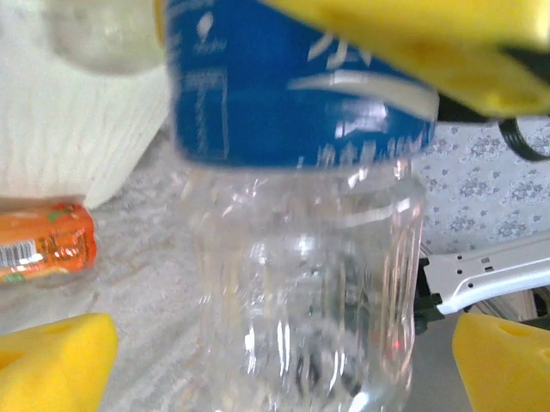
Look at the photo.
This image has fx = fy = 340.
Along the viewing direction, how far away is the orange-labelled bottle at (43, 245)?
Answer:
~274 mm
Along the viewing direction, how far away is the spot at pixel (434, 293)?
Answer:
~387 mm
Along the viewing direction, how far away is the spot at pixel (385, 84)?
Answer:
~62 mm
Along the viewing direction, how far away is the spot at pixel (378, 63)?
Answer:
~60 mm
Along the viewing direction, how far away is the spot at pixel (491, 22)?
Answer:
~40 mm
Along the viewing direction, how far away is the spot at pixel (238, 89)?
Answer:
~62 mm
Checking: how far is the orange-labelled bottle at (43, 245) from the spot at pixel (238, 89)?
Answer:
~288 mm
